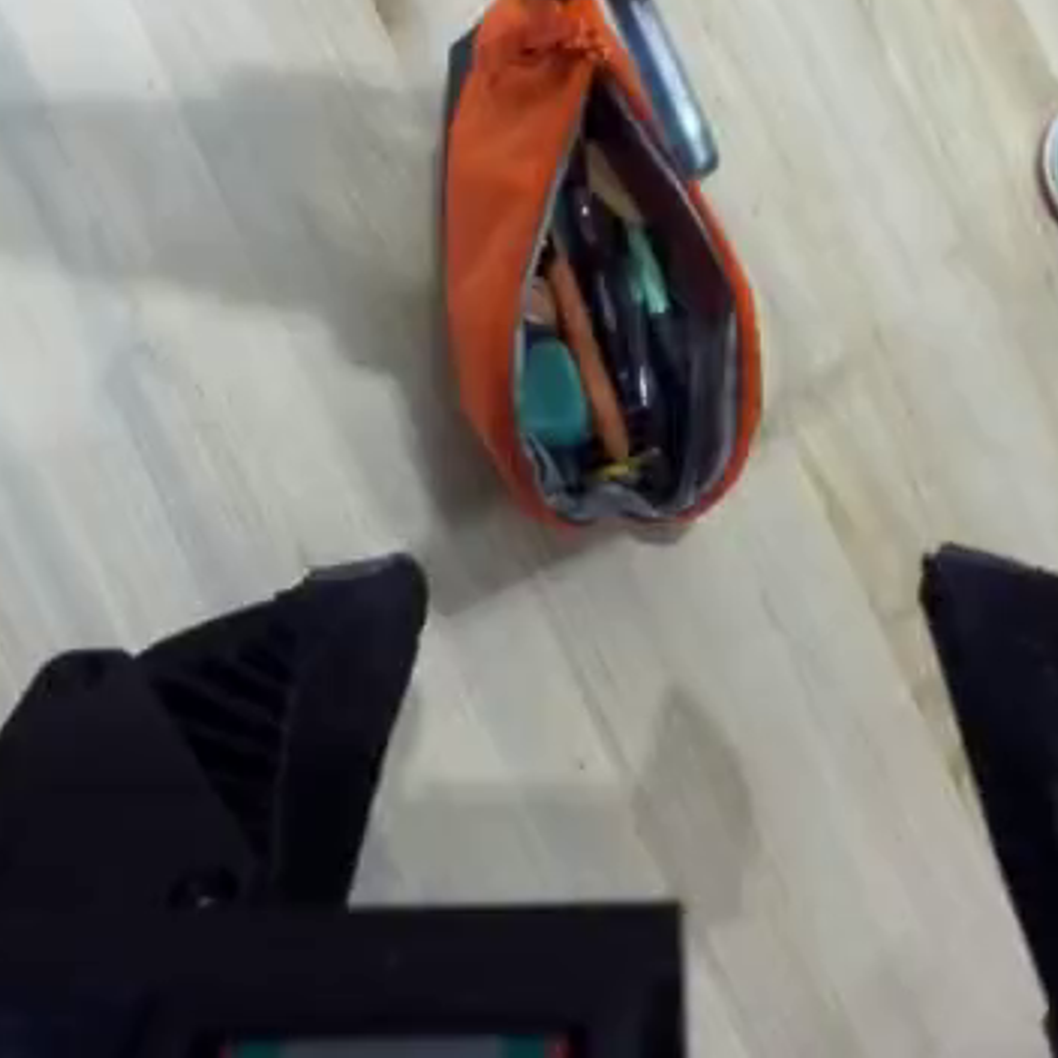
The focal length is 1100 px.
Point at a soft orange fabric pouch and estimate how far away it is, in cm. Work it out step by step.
Position in the image: (548, 91)
Edges: (447, 260), (729, 248)
Span in pixels = sqrt((729 - 447)^2 + (260 - 248)^2) = 282 px
Actual span: about 10.7 cm
Depth = focal length * actual span / span in pixels = 1100 * 10.7 / 282 = 41.7 cm
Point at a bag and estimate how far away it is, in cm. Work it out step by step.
Position in the image: (602, 320)
Edges: (447, 260), (729, 248)
Span in pixels = sqrt((729 - 447)^2 + (260 - 248)^2) = 282 px
Actual span: about 10.7 cm
Depth = focal length * actual span / span in pixels = 1100 * 10.7 / 282 = 41.7 cm
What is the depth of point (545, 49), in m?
0.396
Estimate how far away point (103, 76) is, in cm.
43.4
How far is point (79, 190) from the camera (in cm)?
42.5
